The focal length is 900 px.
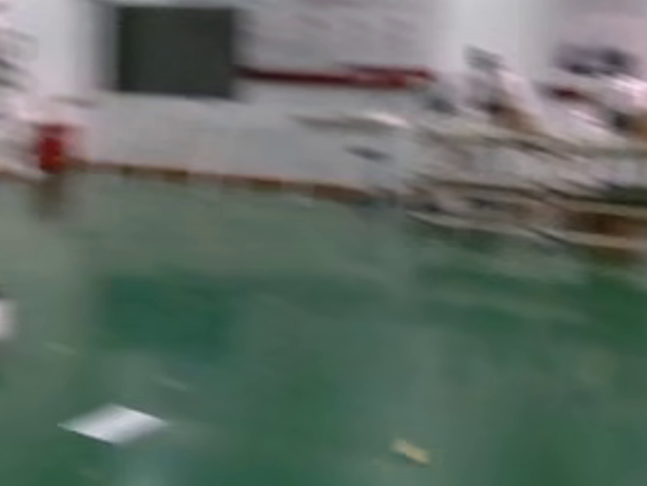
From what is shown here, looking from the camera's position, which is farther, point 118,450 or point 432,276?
point 432,276

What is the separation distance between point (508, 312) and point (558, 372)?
84.6cm

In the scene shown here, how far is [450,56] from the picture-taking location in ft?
22.52

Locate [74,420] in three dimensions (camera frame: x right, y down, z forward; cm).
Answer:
(-81.1, 58.1, 293.9)

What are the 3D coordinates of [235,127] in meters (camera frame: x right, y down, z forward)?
(-0.705, -0.928, 7.252)

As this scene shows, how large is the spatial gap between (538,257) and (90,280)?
288.9 centimetres

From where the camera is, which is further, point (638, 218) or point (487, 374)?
point (638, 218)

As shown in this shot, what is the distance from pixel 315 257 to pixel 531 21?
266.2cm

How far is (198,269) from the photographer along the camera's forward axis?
16.468 feet

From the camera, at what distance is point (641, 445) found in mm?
3014

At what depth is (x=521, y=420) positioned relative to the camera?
318.1cm

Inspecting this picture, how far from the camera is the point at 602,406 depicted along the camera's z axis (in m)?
3.36

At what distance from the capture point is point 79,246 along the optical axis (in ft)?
17.51

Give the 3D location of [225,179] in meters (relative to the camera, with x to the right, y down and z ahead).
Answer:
(-0.799, -0.518, 7.445)

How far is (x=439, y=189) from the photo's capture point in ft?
21.76

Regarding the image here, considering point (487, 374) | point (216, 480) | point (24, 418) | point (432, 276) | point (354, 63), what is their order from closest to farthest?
point (216, 480), point (24, 418), point (487, 374), point (432, 276), point (354, 63)

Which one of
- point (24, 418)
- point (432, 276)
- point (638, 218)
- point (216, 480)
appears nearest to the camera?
point (216, 480)

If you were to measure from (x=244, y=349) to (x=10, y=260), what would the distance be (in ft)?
6.10

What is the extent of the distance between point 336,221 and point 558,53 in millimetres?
2054

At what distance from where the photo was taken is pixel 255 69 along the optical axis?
23.827ft

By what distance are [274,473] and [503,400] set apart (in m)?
1.10

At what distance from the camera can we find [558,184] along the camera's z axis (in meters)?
6.25

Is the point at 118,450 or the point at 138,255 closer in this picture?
the point at 118,450
